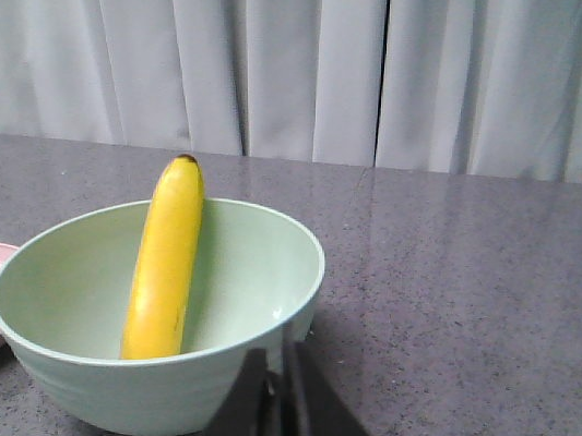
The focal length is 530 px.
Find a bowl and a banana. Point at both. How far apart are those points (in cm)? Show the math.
Bowl: at (59, 293), depth: about 37.4 cm
Banana: at (154, 326), depth: about 34.7 cm
Difference in the image plane: about 7.4 cm
Depth difference = 37.4 - 34.7 = 2.7 cm
Total distance = sqrt(difference in the image plane^2 + depth difference^2) = sqrt(7.4^2 + 2.7^2) = 7.9 cm
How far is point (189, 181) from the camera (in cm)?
38.6
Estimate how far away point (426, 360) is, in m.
0.389
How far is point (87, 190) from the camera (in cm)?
70.2
